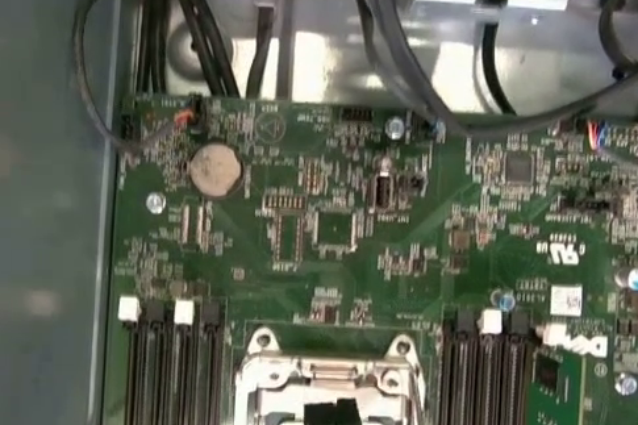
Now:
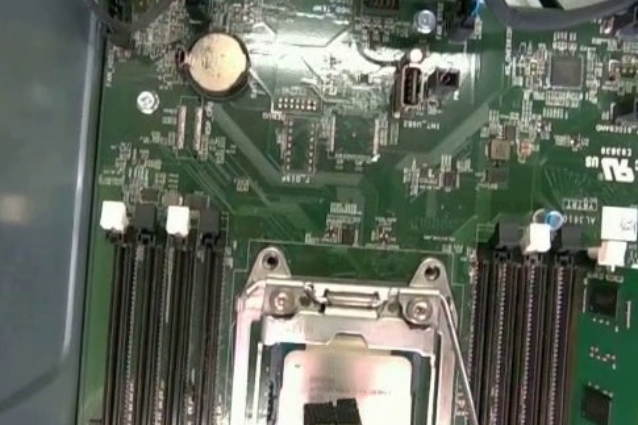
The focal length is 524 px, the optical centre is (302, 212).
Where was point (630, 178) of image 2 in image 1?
[575, 261]
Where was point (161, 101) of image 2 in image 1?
[167, 202]
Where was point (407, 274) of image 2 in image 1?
[381, 348]
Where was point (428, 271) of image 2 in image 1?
[399, 346]
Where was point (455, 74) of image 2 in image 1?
[420, 179]
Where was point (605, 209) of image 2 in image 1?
[554, 289]
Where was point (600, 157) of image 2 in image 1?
[549, 243]
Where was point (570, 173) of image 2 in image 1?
[523, 257]
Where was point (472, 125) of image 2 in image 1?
[438, 218]
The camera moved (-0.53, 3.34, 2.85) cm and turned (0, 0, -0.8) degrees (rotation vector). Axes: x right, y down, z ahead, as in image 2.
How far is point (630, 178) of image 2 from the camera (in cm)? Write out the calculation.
In image 1: (575, 261)
Lens distortion: small
With the camera's turn undone = (575, 261) rotated by (0, 0, 0.8) degrees = (574, 265)
Disparity in y = 265 - 178 = 87 px
Pixels from centre = 265 - 212 = 53 px
Depth = (focal length * move down - pixels from centre * move ahead) / disparity = (524 * 3.34 - 53 * 2.85) / 87 = (1750.16 - 151.05) / 87 = 1599.11 / 87 = 18.4 cm
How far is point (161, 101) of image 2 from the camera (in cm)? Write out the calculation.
In image 1: (167, 202)
Lens distortion: small
With the camera's turn undone = (167, 202) rotated by (0, 0, 0.8) degrees = (167, 200)
Disparity in y = 200 - 101 = 99 px
Pixels from centre = 200 - 212 = -12 px
Depth = (focal length * move down - pixels from centre * move ahead) / disparity = (524 * 3.34 - (-12) * 2.85) / 99 = (1750.16 - (-34.2)) / 99 = 1784.36 / 99 = 18.0 cm
